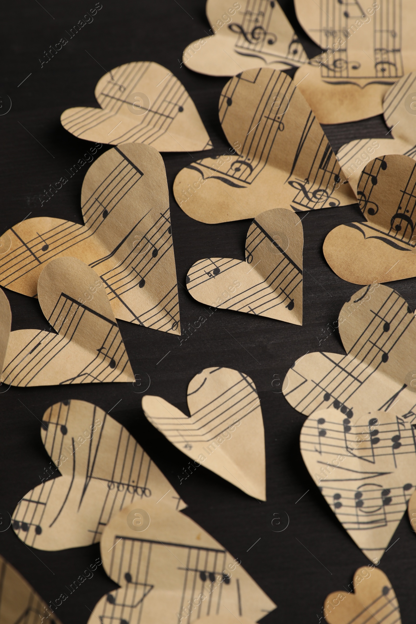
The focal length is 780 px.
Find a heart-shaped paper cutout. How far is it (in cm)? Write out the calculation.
Location: (263, 156)
Edge pixels: (189, 216), (313, 115)
Size in pixels = sqrt((313 - 189)**2 + (216 - 115)**2) = 160 px
True size ~ 5.6 cm
Depth = focal length * true size / size in pixels = 780 * 5.6 / 160 = 27.3 cm
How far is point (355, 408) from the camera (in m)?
0.243
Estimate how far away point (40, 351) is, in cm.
25.1
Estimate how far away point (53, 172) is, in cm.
28.0
